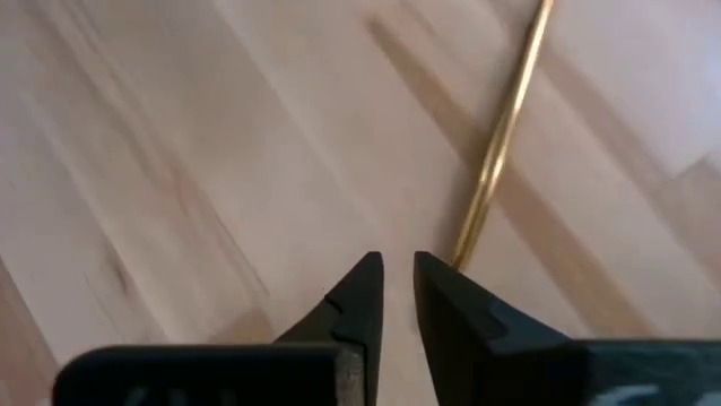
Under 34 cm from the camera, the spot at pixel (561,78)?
Yes.
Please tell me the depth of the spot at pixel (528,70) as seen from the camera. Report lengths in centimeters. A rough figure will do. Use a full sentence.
The camera is separated from the spot at pixel (528,70) by 14 cm.
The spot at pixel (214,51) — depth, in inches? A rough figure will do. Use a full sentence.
The spot at pixel (214,51) lies at roughly 6 in from the camera.
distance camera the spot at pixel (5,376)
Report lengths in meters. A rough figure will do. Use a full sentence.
From the lens, the spot at pixel (5,376) is about 0.15 m away.
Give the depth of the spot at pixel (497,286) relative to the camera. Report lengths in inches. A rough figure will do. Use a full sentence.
In camera coordinates, the spot at pixel (497,286) has a depth of 5 in.
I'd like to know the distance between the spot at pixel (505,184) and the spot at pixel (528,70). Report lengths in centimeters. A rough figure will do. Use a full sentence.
Going straight from the spot at pixel (505,184) to the spot at pixel (528,70) covers 5 cm.
